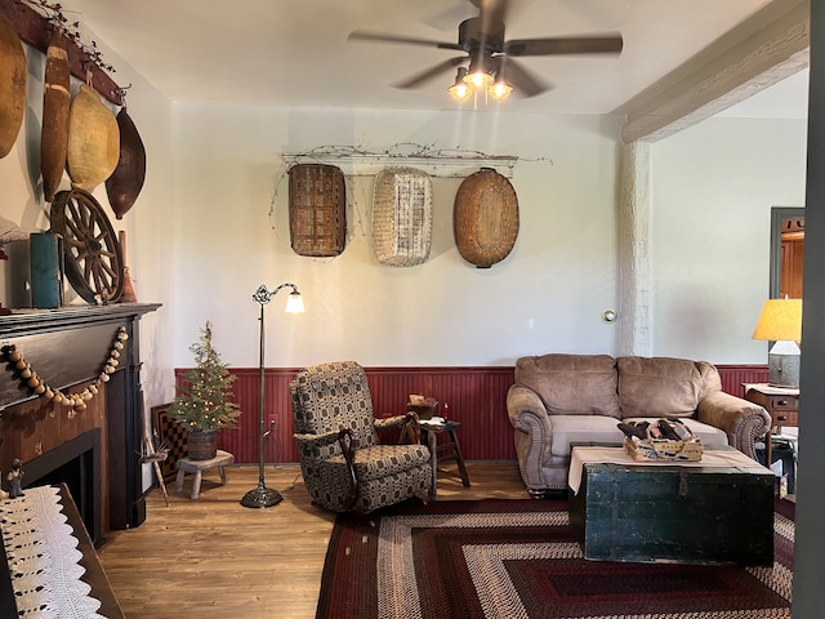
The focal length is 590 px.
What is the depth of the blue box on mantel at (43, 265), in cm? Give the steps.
Edge pixels: (44, 231), (46, 308)
Physical size ≈ 33.4 cm
Size in the image = √((46 − 44)² + (308 − 231)²) = 77 px
Distance = focal length × physical size / size in the image = 590 × 33.4 / 77 = 255.9 cm
